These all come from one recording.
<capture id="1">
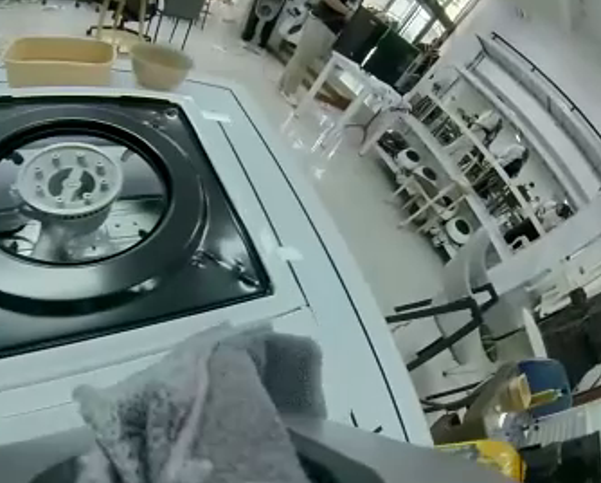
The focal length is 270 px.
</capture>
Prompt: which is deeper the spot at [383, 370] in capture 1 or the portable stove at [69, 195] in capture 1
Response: The spot at [383, 370] in capture 1.

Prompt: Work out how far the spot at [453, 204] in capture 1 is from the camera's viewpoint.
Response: 2.75 m.

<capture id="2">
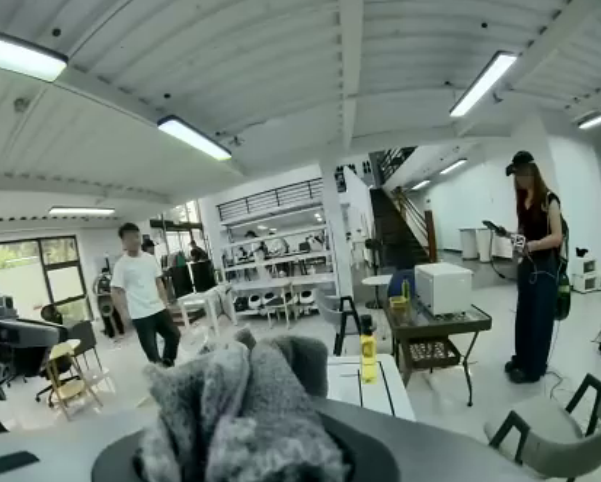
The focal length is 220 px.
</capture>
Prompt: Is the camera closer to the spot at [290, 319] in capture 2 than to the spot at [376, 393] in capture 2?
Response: No.

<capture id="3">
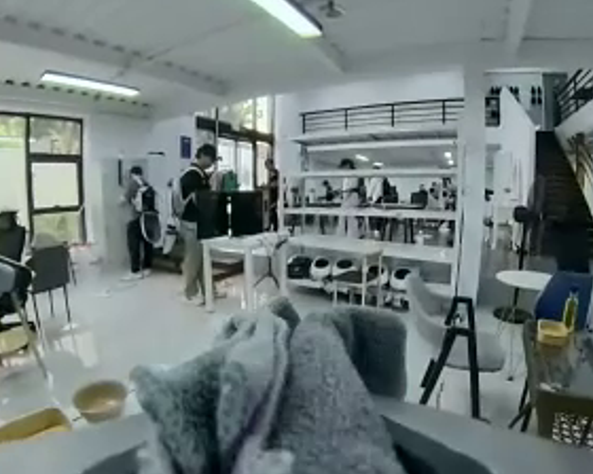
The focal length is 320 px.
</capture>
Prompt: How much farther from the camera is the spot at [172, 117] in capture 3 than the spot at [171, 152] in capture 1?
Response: 5.32 m.

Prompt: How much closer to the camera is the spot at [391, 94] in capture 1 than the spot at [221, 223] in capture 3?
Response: 0.61 m.

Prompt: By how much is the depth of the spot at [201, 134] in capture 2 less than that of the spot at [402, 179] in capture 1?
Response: 1.04 m.

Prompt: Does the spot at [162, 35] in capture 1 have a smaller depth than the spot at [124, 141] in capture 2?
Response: No.

